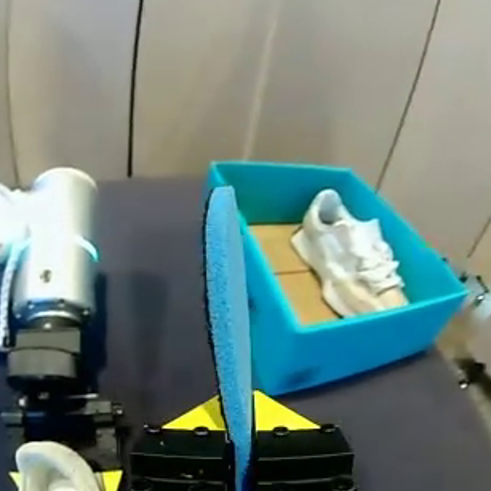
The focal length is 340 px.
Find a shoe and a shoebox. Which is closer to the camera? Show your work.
Shoe: at (346, 251), depth ~ 51.8 cm
Shoebox: at (307, 347), depth ~ 34.1 cm
Depths: 34.1 < 51.8
Closer to the camera: shoebox
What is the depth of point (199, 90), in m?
1.421
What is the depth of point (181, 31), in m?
1.178
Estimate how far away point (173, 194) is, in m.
0.740
